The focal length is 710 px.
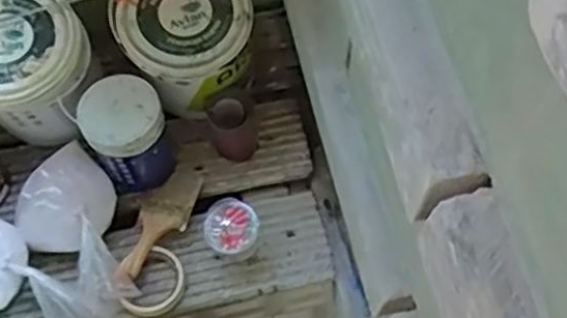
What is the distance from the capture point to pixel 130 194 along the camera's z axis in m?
1.08

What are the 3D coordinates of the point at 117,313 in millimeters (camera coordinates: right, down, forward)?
(-220, 205, 961)

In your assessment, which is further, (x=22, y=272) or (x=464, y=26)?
(x=22, y=272)

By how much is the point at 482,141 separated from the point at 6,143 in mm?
860

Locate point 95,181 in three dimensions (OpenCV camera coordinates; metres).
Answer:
(-0.263, 0.032, 1.016)

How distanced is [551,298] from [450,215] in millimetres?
85

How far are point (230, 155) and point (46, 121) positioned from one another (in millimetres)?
274

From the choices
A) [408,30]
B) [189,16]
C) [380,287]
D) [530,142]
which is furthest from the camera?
[189,16]

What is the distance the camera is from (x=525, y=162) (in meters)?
0.43

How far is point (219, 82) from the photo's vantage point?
3.339ft

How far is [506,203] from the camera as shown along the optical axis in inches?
18.09

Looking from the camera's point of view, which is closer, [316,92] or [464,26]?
[464,26]

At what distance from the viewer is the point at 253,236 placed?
0.97 meters

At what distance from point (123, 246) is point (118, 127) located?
0.19 metres

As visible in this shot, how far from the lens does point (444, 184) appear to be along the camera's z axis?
1.605 ft

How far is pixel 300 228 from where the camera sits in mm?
1061

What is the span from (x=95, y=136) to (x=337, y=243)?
373mm

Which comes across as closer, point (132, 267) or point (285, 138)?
point (132, 267)

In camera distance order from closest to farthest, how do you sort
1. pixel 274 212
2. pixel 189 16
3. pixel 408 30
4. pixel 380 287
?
pixel 408 30 < pixel 380 287 < pixel 189 16 < pixel 274 212

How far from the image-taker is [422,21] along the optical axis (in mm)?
539

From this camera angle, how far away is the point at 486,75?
45.3 cm

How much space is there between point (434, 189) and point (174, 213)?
24.19 inches

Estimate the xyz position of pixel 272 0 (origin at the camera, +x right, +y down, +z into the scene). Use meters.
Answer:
(-0.018, -0.256, 1.142)
